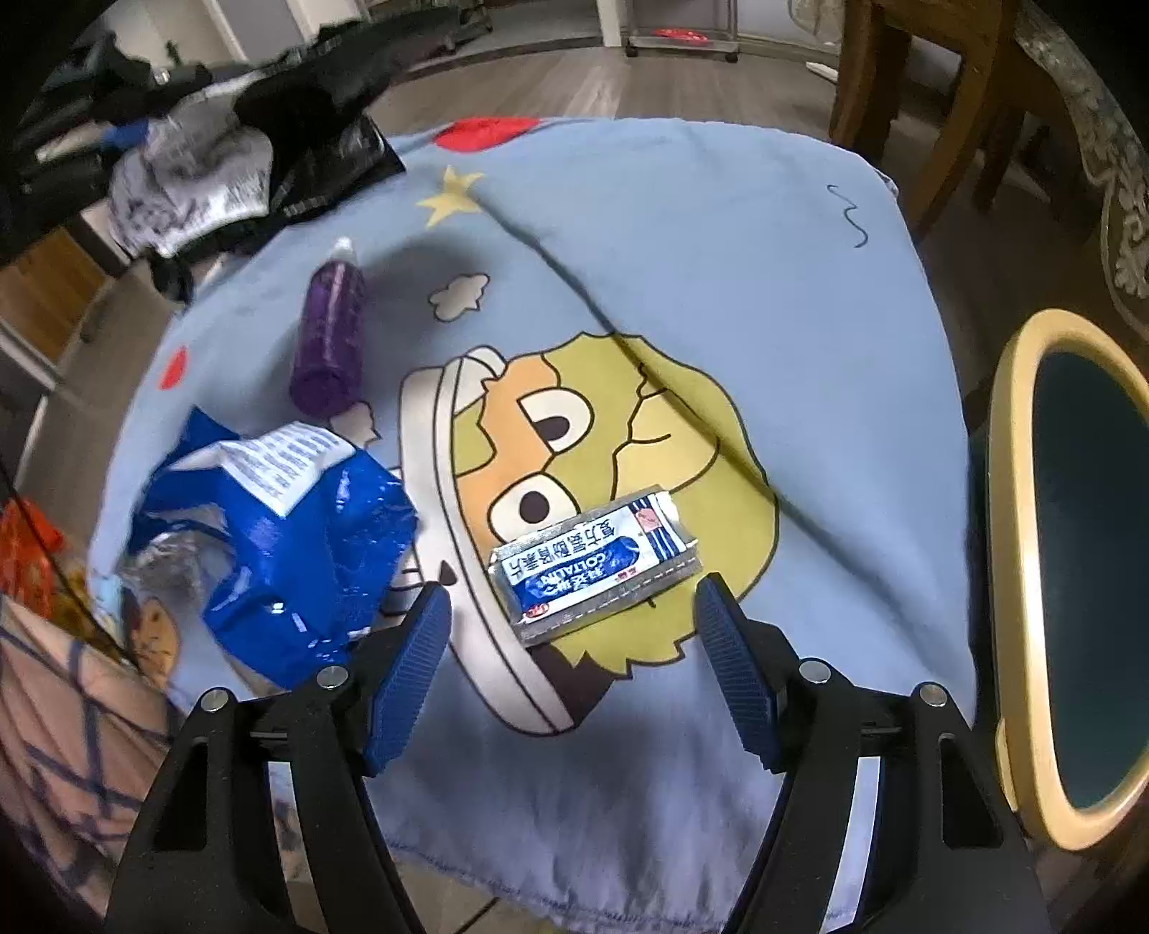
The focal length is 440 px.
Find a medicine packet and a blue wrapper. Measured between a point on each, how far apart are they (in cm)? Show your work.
Medicine packet: at (597, 565), depth ≈ 12.1 cm
Blue wrapper: at (288, 532), depth ≈ 9.5 cm
Offset in the image plane ≈ 8.0 cm
Depth offset = 12.1 - 9.5 = 2.6 cm
Total distance = √(offset in the image plane² + depth offset²) = √(8.0² + 2.6²) = 8.4 cm
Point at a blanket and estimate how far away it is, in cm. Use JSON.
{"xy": [719, 238], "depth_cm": 17.5}
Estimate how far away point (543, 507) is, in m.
0.141
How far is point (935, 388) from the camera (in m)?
0.132
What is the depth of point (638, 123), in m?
0.233
